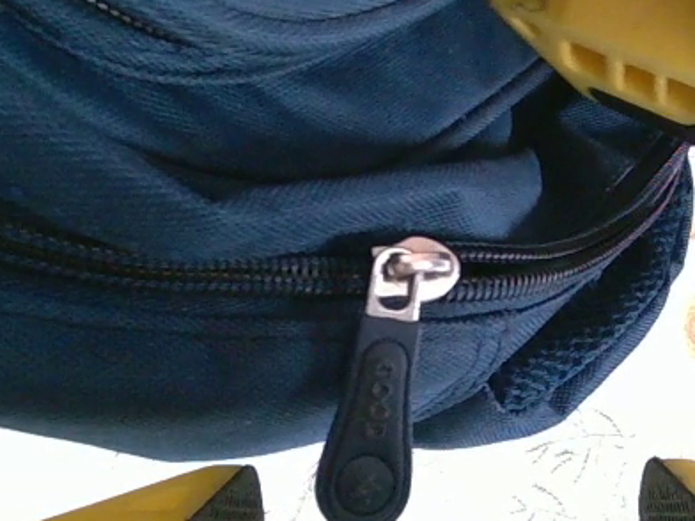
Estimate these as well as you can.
Q1. camera to point x=27, y=300 distance pls
A1. about 10.0 cm

Q2. Next, the distance between point x=130, y=73 and point x=531, y=59.
A2. about 9.1 cm

Q3. Please report how much more distance separates the camera from point x=437, y=504 than from point x=130, y=73.
A3. about 9.8 cm

Q4. Report the depth value at point x=176, y=344.
A4. about 11.1 cm

Q5. what depth is point x=250, y=381 at
A5. about 11.4 cm

Q6. what depth is point x=531, y=59 at
A6. about 15.0 cm

Q7. quick q: point x=681, y=77 under 30 cm from the cam? True or false?
A7. true

Q8. Not the pixel distance, the real one: how far is point x=27, y=300 from point x=437, y=504?
A8. about 13.2 cm

